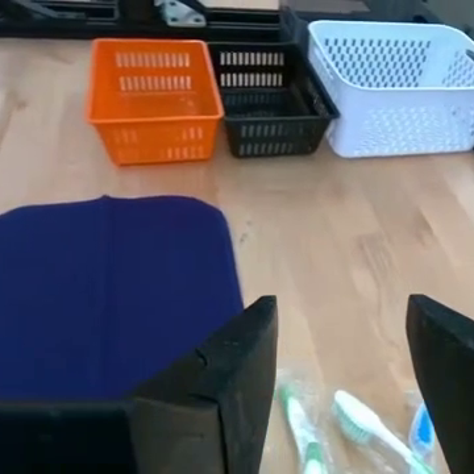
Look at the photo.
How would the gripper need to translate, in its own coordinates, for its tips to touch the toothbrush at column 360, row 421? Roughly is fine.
2 centimeters to the right, 13 centimeters down, 10 centimeters forward
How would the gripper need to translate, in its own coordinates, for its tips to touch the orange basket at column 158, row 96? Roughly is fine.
17 centimeters to the left, 4 centimeters up, 40 centimeters forward
